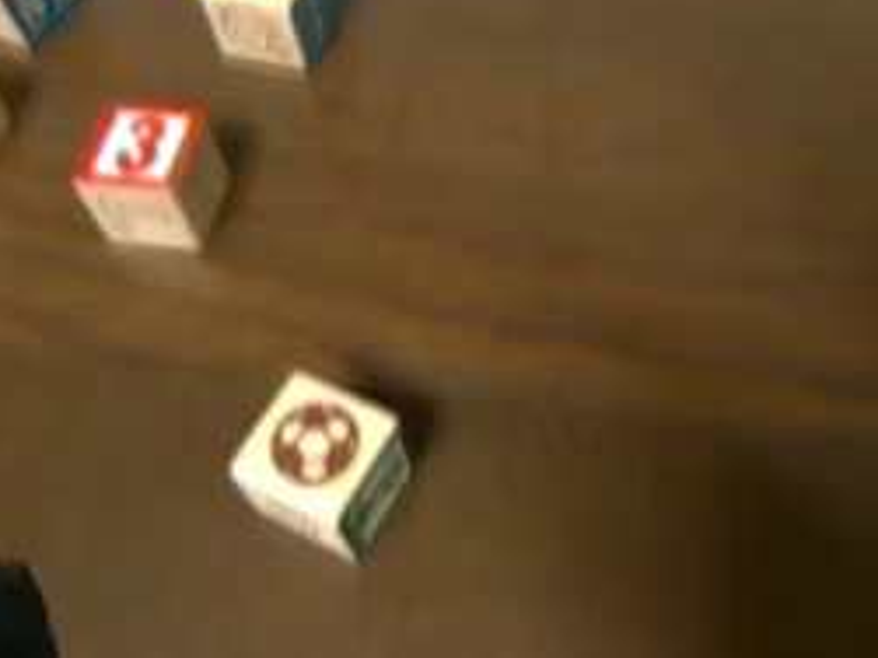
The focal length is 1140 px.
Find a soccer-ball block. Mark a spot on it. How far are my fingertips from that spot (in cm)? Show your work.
Where the fingertips would meet: pixel (589, 657), depth ≈ 9.5 cm
Soccer-ball block: pixel (316, 470), depth ≈ 26.6 cm
Forward = object depth − fingertip depth = 26.6 − 9.5 = 17.1 cm
Right of the fingertips ≈ -6.4 cm
Down from the fingertips ≈ 1.9 cm
Distance = √(forward² + right² + down²) = √(17.1² + (-6.4)² + 1.9²) = 18.4 cm
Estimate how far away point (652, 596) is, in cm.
27.9
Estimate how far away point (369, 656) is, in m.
0.272
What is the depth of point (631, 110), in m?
0.362
